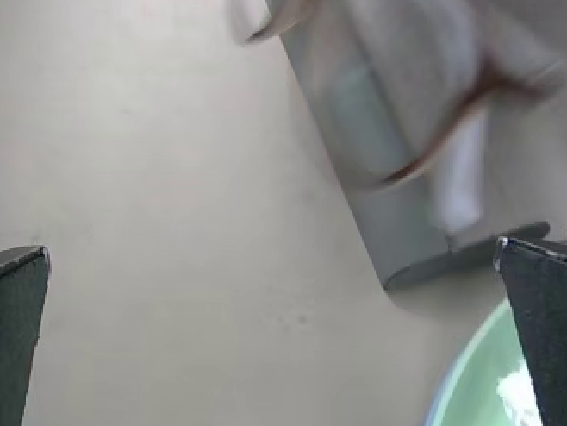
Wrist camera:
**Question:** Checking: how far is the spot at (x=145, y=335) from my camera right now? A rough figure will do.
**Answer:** From the lens, the spot at (x=145, y=335) is about 215 mm away.

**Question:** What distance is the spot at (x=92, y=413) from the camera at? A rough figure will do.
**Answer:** The spot at (x=92, y=413) is at a depth of 205 mm.

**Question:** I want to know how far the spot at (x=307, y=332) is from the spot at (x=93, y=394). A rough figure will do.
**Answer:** Straight-line distance, the spot at (x=307, y=332) to the spot at (x=93, y=394): 70 mm.

